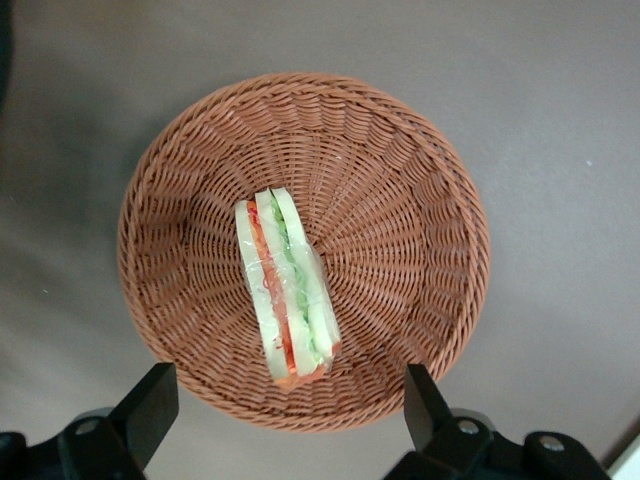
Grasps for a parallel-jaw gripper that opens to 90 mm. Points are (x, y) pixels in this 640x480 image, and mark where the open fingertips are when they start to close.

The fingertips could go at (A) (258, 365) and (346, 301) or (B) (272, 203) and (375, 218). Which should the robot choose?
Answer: A

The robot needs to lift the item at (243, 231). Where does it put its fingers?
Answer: [[250, 354], [342, 293]]

